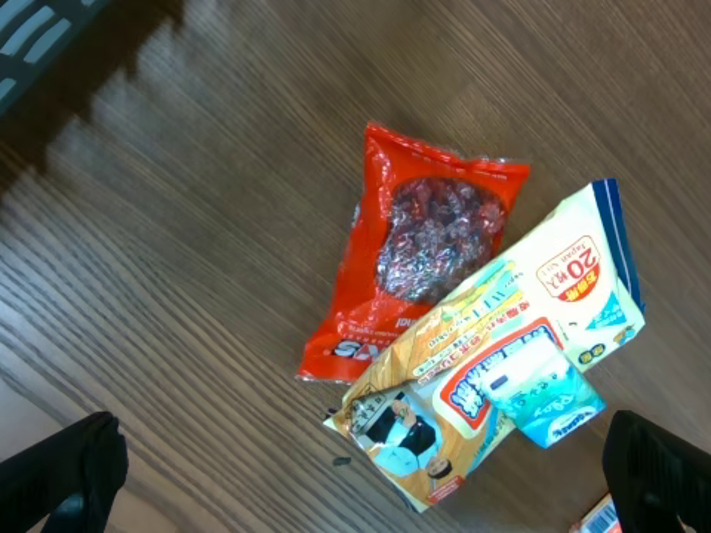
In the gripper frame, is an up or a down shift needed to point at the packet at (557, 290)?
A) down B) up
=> A)
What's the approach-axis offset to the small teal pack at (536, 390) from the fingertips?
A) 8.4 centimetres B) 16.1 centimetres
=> B)
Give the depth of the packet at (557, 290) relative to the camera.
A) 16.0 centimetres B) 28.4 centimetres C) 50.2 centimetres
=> B)
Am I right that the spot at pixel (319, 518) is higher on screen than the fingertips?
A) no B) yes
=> A)
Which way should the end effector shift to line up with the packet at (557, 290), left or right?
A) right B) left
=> A)
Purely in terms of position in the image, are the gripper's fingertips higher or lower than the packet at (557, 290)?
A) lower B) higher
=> A)
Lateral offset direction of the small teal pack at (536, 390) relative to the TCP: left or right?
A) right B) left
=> A)
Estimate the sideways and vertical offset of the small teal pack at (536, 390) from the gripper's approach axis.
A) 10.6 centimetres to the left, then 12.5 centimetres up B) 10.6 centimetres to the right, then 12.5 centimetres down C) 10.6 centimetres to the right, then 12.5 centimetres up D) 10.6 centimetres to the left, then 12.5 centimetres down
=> B)
